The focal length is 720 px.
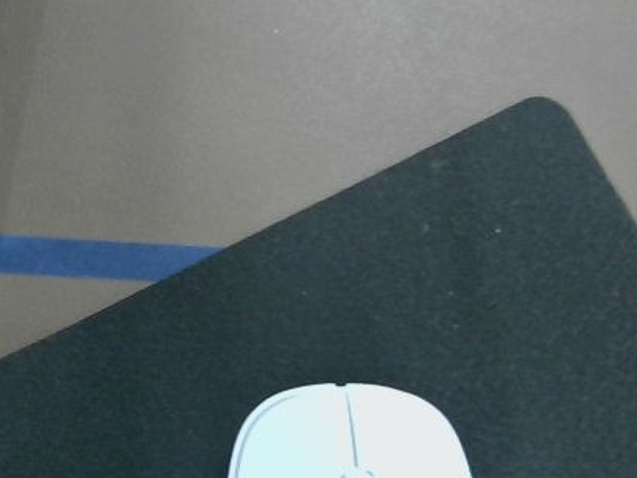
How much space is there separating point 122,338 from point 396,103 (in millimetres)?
105

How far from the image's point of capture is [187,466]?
18.9cm

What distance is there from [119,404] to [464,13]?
0.157 meters

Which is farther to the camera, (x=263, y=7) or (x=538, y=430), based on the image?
(x=263, y=7)

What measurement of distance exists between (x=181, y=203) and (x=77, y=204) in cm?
2.8

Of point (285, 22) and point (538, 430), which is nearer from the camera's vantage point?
point (538, 430)

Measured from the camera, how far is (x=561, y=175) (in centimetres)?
22.0

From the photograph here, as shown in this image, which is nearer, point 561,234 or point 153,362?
point 153,362

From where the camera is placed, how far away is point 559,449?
7.93 inches

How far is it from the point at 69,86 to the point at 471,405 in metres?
0.146

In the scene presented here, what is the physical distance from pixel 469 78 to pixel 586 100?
3.9 centimetres

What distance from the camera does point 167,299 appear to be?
19.9 cm

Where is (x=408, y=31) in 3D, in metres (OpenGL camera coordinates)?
(0.028, 0.065, -0.225)

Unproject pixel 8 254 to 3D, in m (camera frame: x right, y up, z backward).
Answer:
(-0.084, -0.004, -0.198)

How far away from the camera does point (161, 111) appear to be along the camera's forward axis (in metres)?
0.212

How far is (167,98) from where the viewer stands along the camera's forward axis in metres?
0.213

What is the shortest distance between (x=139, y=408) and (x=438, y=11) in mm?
149

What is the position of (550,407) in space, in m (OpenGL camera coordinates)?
(0.065, -0.047, -0.203)

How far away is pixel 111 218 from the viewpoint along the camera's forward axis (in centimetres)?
20.3

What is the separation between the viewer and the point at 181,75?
0.705 ft

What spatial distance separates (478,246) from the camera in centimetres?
21.1
